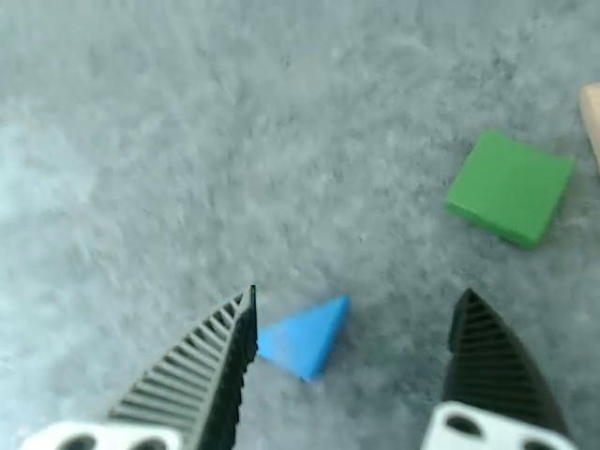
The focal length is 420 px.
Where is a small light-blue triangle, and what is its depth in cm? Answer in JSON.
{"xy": [305, 336], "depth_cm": 13.2}
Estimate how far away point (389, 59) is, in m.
0.178
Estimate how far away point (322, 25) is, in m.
0.186
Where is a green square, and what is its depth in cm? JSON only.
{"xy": [511, 187], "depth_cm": 13.9}
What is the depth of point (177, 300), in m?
0.158
